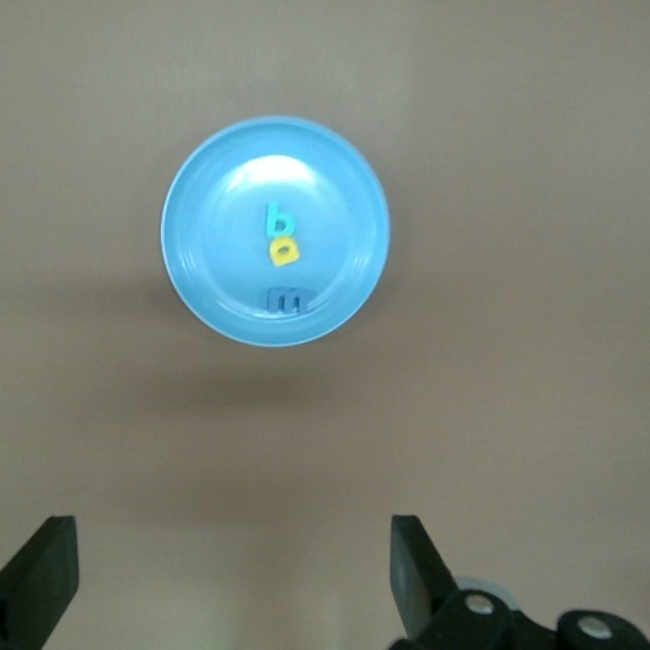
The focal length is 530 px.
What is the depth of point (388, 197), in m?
0.481
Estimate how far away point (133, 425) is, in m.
0.521
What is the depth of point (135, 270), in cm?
48.2
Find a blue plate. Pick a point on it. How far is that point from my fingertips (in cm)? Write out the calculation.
Where the fingertips would meet: at (236, 527), depth ≈ 16.4 cm
Blue plate: at (275, 223), depth ≈ 47.2 cm
Forward = object depth − fingertip depth = 47.2 − 16.4 = 30.8 cm
Right of the fingertips ≈ 1.6 cm
Down from the fingertips ≈ -15.3 cm
Distance = √(forward² + right² + down²) = √(30.8² + 1.6² + (-15.3)²) = 34.4 cm
